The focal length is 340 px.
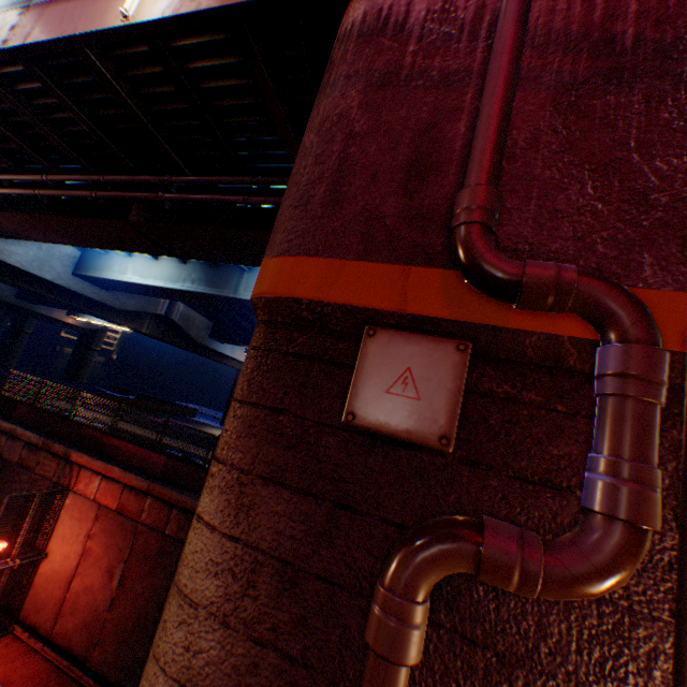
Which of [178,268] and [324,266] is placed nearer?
[324,266]

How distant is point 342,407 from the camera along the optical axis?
2.13 meters

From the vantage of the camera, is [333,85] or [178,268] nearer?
[333,85]

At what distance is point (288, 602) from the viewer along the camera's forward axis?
75.0 inches

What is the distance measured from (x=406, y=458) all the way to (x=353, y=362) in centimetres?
66

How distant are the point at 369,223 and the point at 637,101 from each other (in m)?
1.75

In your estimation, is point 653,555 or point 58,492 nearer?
point 653,555

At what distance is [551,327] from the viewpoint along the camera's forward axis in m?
1.86

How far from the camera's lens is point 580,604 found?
1.56 metres

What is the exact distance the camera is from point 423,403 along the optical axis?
5.99 ft

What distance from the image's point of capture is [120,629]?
1150 cm

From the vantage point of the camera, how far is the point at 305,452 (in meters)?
2.11

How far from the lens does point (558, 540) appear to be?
145cm

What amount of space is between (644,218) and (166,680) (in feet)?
12.3

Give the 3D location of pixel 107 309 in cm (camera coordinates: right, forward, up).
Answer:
(-1480, 2158, 212)

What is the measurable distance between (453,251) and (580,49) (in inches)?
69.2

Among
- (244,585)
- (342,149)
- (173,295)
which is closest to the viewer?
(244,585)

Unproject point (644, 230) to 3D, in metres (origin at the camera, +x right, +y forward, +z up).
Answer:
(1.64, 1.87, 0.62)

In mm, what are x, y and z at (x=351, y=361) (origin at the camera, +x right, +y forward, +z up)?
(51, 2195, -113)

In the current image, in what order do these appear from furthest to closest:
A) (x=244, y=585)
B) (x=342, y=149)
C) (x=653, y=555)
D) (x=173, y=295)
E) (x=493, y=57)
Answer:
(x=173, y=295)
(x=342, y=149)
(x=493, y=57)
(x=244, y=585)
(x=653, y=555)

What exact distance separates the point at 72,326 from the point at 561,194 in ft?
182

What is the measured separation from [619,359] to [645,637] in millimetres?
1193

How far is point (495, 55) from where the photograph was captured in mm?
2152
